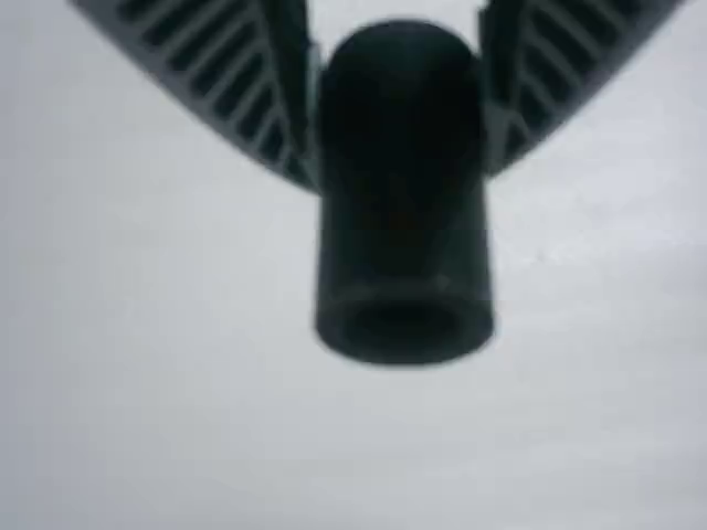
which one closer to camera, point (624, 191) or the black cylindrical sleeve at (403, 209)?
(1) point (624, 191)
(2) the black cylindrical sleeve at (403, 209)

2

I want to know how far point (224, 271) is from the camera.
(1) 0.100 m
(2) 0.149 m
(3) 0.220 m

3

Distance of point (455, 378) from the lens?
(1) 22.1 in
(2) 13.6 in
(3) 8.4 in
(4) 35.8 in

3

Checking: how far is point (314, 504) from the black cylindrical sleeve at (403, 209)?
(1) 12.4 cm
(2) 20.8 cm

2

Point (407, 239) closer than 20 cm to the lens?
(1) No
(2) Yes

2

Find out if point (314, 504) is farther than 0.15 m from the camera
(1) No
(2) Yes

2

